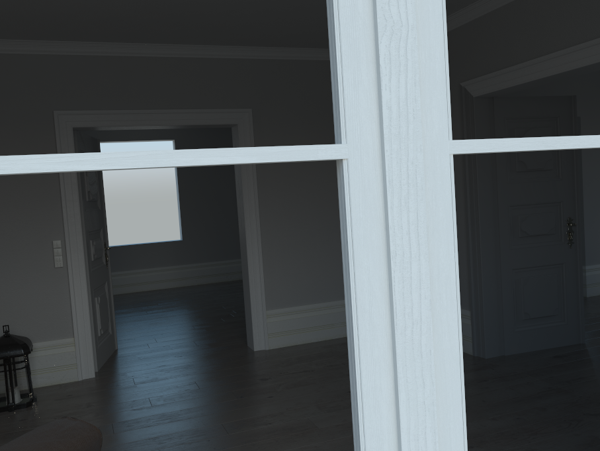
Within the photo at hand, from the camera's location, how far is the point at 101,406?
415 cm

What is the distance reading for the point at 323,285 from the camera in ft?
18.5

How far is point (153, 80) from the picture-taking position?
16.4ft

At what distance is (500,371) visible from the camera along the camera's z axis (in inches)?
171

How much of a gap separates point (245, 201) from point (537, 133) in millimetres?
2528

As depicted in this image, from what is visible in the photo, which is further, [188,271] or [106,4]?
[188,271]

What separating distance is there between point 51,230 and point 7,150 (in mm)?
706

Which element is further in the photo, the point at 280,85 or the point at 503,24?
the point at 280,85

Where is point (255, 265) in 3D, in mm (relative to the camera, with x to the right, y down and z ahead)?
(-410, 362, 5351)

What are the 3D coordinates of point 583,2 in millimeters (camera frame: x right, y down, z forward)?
(1717, -1348, 3551)

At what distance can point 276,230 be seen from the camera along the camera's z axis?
5.44 m

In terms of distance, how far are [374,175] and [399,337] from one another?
0.20 meters

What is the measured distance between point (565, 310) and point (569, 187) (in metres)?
1.02

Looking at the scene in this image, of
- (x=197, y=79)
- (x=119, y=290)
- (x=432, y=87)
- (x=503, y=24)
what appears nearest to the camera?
(x=432, y=87)

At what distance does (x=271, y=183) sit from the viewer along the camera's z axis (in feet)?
17.7

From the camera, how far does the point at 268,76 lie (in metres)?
5.37

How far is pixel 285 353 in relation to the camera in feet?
17.2

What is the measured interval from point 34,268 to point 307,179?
97.7 inches

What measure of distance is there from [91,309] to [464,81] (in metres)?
3.63

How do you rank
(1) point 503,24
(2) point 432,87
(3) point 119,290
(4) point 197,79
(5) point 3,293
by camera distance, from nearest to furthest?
(2) point 432,87 → (1) point 503,24 → (5) point 3,293 → (4) point 197,79 → (3) point 119,290

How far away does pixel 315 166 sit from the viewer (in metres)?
5.56

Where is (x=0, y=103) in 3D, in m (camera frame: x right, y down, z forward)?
(-2.33, -0.95, 4.61)

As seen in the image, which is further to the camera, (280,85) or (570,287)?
(280,85)
